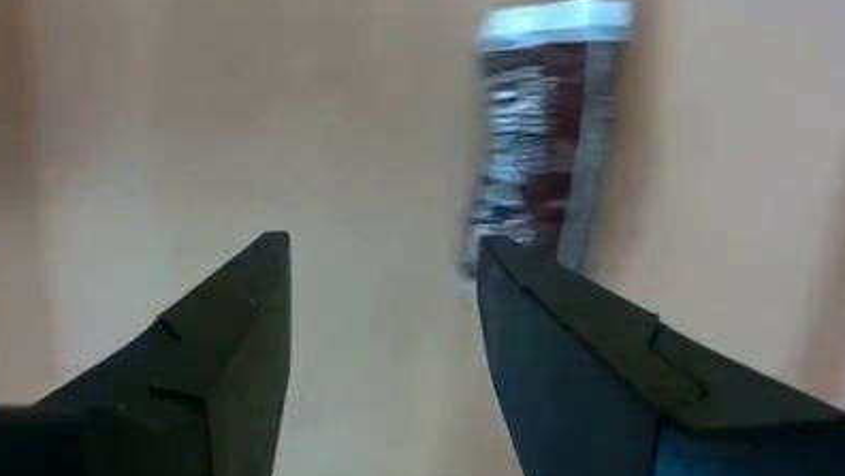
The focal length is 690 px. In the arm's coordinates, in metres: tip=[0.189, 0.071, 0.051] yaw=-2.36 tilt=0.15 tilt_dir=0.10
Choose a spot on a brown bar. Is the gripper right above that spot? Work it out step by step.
Brown bar: at (536, 133)
Where the gripper would land: (396, 157)
Gap right in the picture ≈ 0.031 m
Gap up in the picture ≈ 0.010 m
Picture right, in the arm's axes = (cos(yaw), sin(yaw)) = (cos(-2.36), sin(-2.36)) = (-0.710, -0.704)
Picture up, in the arm's axes = (-sin(yaw), cos(yaw)) = (0.704, -0.710)
Move = gap right * picture right + gap up * picture up = 0.031 * (-0.710, -0.704) + 0.010 * (0.704, -0.710) = (-0.015, -0.029) m
New position = tip + move = (0.189, 0.071) + (-0.015, -0.029) = (0.174, 0.042) m
Distance to move = sqrt((-0.015)^2 + (-0.029)^2) = 0.033 m
Lined up (within 0.02 m)? 0.033 >= 0.02, so no
